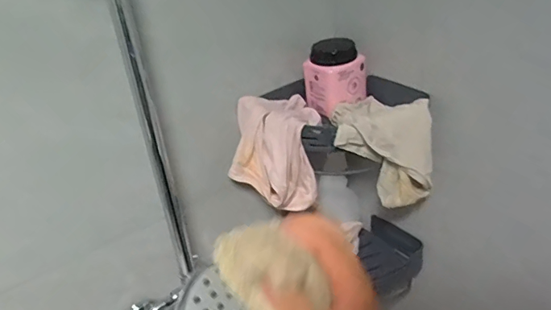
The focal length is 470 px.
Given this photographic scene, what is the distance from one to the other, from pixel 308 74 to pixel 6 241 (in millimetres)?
514

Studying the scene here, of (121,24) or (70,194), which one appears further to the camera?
(70,194)

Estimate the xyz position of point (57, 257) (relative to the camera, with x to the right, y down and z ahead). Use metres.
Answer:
(-0.314, 0.148, 0.678)

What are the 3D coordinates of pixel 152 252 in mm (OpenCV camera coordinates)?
(-195, 154, 744)

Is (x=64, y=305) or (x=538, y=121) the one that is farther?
(x=64, y=305)

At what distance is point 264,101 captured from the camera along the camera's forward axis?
763mm

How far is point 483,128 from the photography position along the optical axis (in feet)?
2.138

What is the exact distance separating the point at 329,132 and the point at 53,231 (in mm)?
420

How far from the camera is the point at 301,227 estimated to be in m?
0.314

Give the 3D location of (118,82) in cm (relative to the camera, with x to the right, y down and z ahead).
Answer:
(-20.6, -9.5, 61.4)

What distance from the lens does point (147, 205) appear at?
0.706 meters

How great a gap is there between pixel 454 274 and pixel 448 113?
0.320m

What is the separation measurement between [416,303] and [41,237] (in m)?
0.664

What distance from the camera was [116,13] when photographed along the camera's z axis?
1.760 feet

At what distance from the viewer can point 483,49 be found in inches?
20.98

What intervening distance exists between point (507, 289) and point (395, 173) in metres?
0.281

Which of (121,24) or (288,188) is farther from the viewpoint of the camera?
(288,188)

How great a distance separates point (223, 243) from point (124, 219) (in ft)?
1.455

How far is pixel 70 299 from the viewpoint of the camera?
27.84 inches

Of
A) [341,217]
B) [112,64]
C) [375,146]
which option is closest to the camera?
[112,64]

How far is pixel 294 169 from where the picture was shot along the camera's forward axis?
72.4cm

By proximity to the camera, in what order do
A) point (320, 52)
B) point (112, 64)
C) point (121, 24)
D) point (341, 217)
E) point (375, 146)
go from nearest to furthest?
point (121, 24) < point (112, 64) < point (375, 146) < point (320, 52) < point (341, 217)

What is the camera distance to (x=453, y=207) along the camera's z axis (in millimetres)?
781
